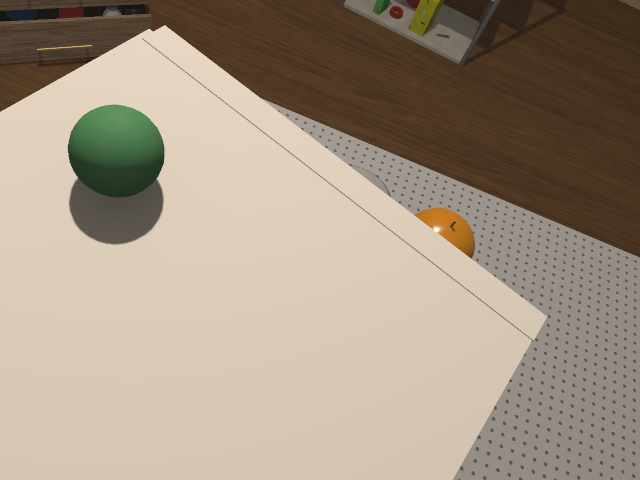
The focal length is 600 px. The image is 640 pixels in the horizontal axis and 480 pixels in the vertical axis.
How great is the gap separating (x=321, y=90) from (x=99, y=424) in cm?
188.7

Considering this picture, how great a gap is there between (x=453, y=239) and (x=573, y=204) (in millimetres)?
1631

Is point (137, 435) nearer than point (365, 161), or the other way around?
point (137, 435)

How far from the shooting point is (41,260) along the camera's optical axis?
9.98 inches

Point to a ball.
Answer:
[116,151]

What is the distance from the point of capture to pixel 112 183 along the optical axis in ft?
0.831

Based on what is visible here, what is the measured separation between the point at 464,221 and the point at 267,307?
1.230 feet

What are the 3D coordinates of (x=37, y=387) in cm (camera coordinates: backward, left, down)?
(-22.7, 10.8, 5.6)

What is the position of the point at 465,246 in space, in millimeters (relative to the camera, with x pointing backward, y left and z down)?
(-583, -142, 6)

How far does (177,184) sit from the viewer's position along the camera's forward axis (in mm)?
289

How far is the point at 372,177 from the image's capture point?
63.8 cm

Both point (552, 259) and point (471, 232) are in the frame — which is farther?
point (552, 259)

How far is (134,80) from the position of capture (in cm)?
31.6

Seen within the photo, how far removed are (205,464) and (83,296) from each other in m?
0.086

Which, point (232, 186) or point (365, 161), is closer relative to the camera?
point (232, 186)

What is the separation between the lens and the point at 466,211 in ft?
2.271

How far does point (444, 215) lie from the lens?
1.940 ft

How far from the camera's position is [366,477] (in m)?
0.240
